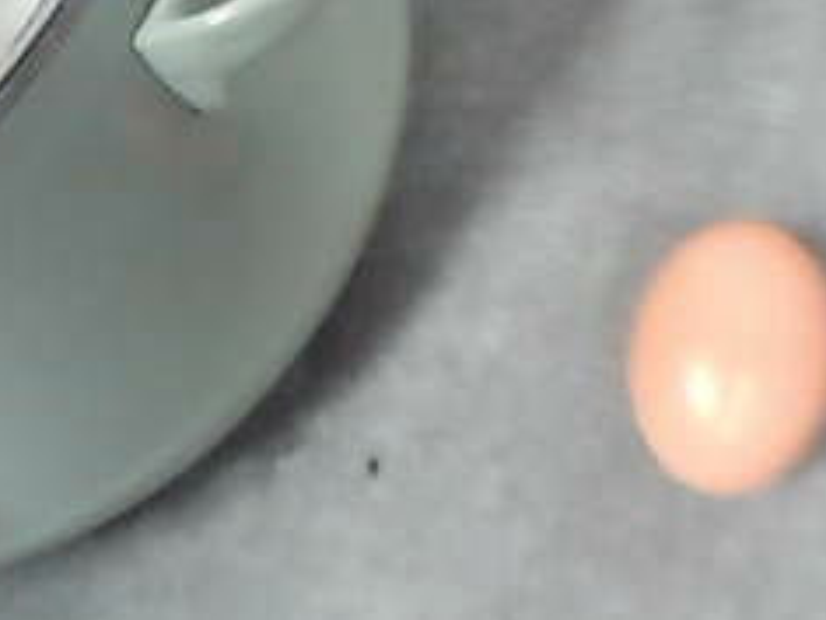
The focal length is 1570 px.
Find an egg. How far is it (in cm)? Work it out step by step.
Location: (733, 352)
Edge pixels: (736, 222), (736, 495)
Span in pixels = 495 - 222 = 273 px
Actual span ≈ 5.7 cm
Distance = focal length * actual span / span in pixels = 1570 * 5.7 / 273 = 32.8 cm
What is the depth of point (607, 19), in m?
0.396
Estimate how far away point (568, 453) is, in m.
0.358
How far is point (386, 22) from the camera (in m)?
0.352
